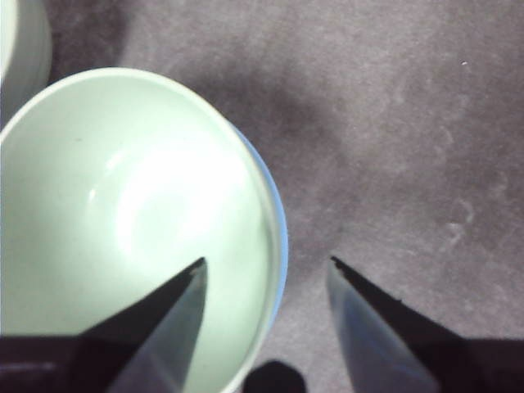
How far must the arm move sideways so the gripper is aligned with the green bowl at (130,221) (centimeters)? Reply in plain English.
The arm's lateral step to align the jaws with the green bowl at (130,221) is 7.3 centimeters to the left.
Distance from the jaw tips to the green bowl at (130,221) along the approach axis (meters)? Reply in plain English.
Looking down the gripper's axis, the fingertips are behind the green bowl at (130,221) by 0.062 meters.
